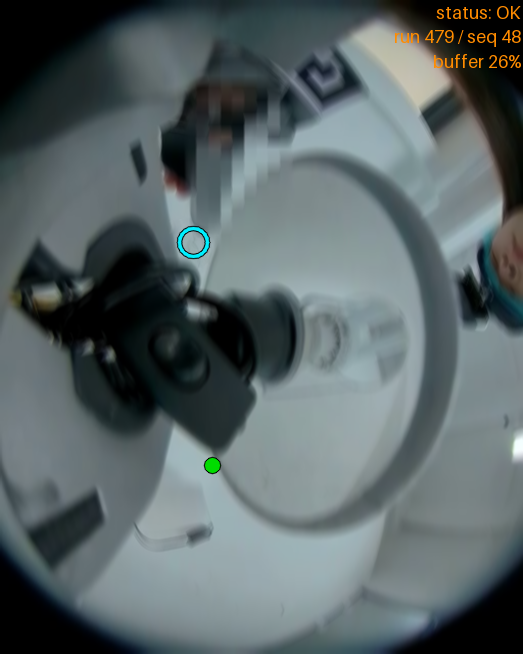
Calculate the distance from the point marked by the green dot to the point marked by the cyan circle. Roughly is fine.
780 millimetres
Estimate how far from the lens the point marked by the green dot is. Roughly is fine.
420 millimetres
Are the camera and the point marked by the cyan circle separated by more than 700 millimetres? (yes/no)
no
